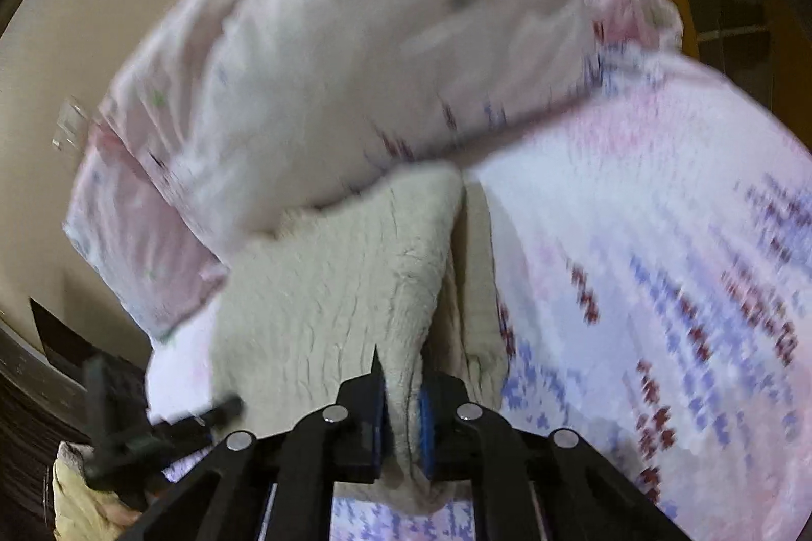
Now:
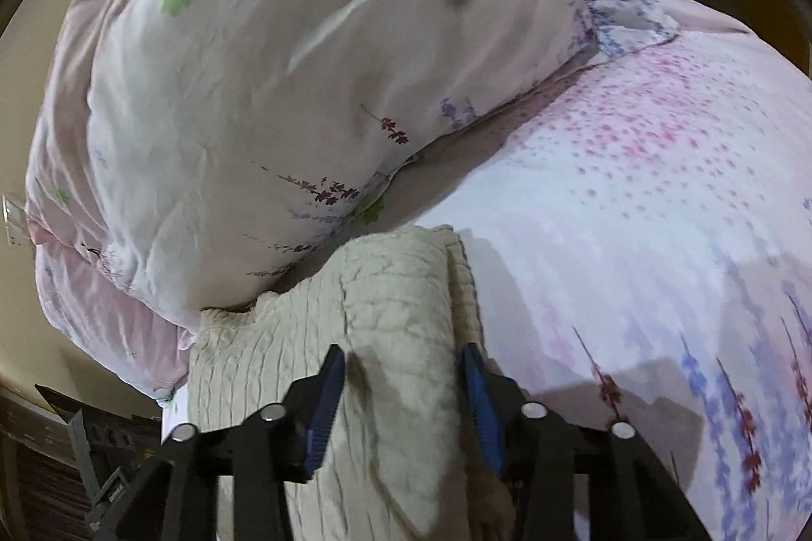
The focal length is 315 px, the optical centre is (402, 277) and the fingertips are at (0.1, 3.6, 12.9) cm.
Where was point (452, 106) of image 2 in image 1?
[490, 109]
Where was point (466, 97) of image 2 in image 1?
[501, 103]
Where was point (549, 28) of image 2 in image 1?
[565, 65]
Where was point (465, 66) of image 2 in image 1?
[505, 82]
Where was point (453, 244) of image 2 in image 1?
[477, 193]
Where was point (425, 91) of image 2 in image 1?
[477, 92]
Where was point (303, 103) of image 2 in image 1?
[401, 77]
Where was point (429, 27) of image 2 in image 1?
[489, 49]
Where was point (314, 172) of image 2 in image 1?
[392, 126]
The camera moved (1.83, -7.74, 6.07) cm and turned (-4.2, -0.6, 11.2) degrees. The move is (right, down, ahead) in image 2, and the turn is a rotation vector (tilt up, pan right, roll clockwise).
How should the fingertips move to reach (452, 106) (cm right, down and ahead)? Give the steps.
Match in image 1: (490, 109)
Lens distortion: too large to triangulate
Estimated depth ≈ 16.3 cm
Right of the camera ≈ 2.9 cm
Down from the camera ≈ -10.0 cm
Offset = (right, down, depth) − fingertips = (2.9, -10.0, 16.3) − (0.1, 3.6, 12.9) = (2.8, -13.6, 3.4) cm
If I closed now, would that point be between the fingertips? no
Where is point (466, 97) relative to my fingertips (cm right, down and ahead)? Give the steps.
Match in image 1: (501, 103)
Lens distortion: too large to triangulate
Estimated depth ≈ 15.9 cm
Right of the camera ≈ 3.7 cm
Down from the camera ≈ -10.5 cm
Offset = (right, down, depth) − fingertips = (3.7, -10.5, 15.9) − (0.1, 3.6, 12.9) = (3.6, -14.1, 3.0) cm
If I closed now, would that point be between the fingertips? no
